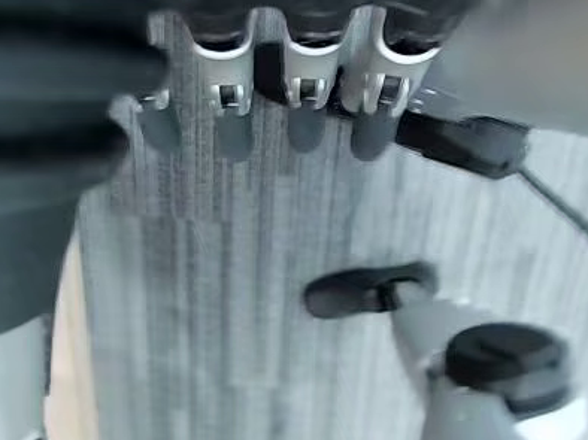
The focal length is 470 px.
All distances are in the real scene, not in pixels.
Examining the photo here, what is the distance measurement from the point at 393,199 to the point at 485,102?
0.40 m

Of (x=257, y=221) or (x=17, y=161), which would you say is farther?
(x=257, y=221)

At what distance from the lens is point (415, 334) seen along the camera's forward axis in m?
0.51

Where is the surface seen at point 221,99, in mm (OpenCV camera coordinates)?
(-28, -45, 177)

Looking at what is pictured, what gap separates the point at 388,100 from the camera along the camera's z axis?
0.19 metres

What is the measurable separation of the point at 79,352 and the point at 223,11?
1.896 ft

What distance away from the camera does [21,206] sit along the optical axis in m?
0.08

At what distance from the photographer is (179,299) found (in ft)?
2.00

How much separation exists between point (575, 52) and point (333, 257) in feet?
1.56

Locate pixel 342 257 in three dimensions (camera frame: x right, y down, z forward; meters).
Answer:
(0.061, 0.049, 0.630)

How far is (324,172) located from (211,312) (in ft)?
0.78

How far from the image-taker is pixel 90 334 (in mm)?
600

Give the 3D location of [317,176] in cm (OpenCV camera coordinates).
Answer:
(2.6, -5.4, 60.1)

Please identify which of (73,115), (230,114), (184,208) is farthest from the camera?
(184,208)

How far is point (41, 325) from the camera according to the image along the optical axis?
101mm

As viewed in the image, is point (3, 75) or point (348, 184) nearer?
point (3, 75)

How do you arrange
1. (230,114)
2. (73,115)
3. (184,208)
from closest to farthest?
(73,115) → (230,114) → (184,208)

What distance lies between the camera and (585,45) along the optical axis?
0.528 feet

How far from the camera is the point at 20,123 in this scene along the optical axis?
7.1 cm

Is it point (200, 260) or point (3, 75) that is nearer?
point (3, 75)

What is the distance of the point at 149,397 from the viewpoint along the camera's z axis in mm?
634

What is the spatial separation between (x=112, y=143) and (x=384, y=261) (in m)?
0.59

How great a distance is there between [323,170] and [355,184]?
0.04m
